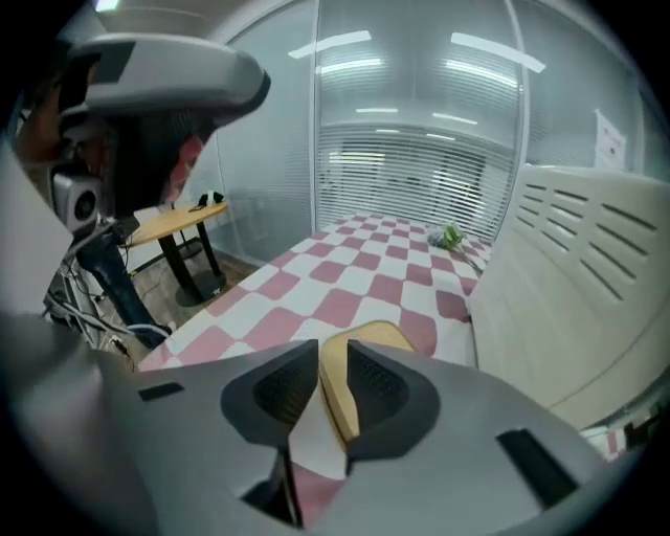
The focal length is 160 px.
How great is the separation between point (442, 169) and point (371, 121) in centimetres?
40.4

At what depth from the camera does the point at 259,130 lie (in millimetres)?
833

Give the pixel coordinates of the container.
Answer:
(371, 336)

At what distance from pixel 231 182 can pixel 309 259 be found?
1.392 meters

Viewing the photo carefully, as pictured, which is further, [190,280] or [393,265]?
[190,280]

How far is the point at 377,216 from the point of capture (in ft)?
2.437

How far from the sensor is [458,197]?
602 mm

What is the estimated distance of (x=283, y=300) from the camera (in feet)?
0.883

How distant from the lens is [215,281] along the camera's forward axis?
1.342 metres

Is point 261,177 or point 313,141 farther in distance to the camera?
point 261,177

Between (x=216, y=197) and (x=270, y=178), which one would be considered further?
(x=216, y=197)

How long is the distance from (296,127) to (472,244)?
109.8cm

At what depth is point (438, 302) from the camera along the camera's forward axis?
0.274 meters

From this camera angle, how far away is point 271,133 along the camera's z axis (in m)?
0.817

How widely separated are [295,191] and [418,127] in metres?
0.790

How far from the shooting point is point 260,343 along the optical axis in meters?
0.197

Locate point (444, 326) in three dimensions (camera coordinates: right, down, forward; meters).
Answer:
(0.182, 0.105, 0.227)

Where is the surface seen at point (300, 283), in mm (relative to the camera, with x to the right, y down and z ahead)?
(-73, 39, 313)
